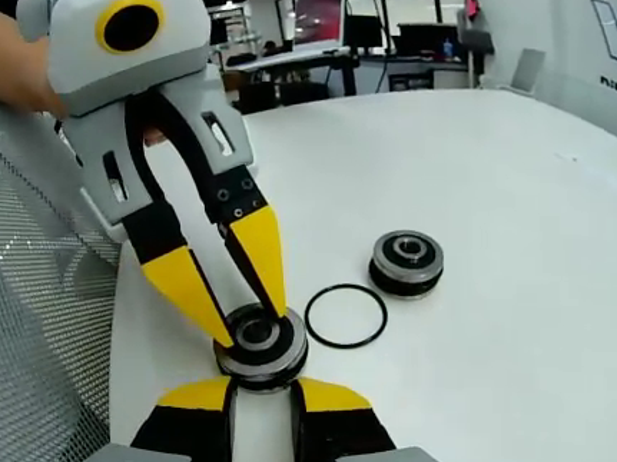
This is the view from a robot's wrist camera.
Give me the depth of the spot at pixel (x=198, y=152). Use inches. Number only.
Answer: 5.1
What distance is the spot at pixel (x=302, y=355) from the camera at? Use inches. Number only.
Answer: 4.7
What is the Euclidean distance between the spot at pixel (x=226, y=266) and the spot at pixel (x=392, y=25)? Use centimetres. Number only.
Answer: 424.6
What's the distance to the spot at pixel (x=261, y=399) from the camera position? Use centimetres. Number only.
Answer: 11.7
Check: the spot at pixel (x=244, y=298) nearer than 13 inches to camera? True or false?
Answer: true
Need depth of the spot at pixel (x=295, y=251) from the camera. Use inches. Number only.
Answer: 8.0
